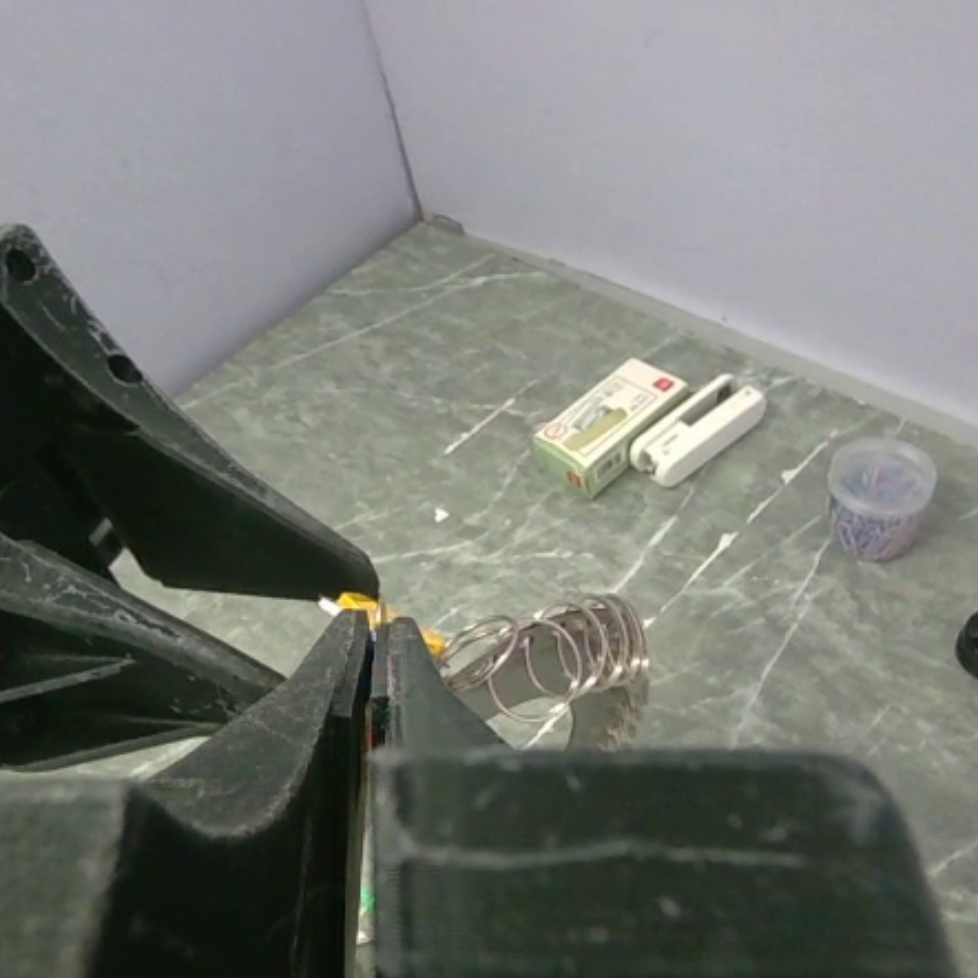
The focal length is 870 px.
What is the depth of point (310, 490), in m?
0.722
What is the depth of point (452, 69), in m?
0.787
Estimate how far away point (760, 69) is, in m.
0.570
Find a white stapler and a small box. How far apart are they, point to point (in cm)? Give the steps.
White stapler: at (718, 414), depth ≈ 63.3 cm
Small box: at (585, 441), depth ≈ 63.3 cm
Gap in the image plane ≈ 9.9 cm
Depth gap = 63.3 - 63.3 = 0.0 cm
Total distance = √(gap in the image plane² + depth gap²) = √(9.9² + 0.0²) = 9.9 cm
